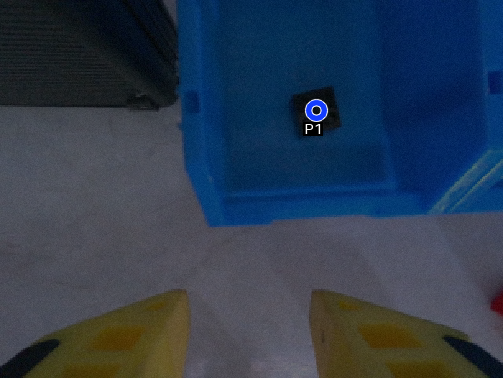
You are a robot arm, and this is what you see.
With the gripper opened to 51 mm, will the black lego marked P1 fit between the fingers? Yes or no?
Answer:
yes
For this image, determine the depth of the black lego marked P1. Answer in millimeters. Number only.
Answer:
232
